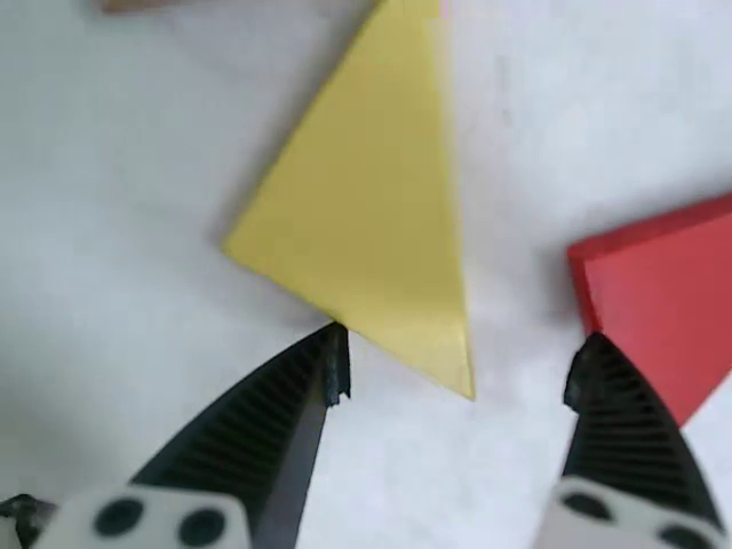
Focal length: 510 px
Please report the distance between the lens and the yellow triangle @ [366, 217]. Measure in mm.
Close to 107 mm.
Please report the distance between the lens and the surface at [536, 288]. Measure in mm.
Close to 117 mm.
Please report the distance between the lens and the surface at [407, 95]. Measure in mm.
Close to 97 mm.
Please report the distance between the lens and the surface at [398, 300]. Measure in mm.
Close to 114 mm.
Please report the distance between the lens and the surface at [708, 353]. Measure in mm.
Close to 118 mm.
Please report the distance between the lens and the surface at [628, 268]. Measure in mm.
Close to 108 mm.
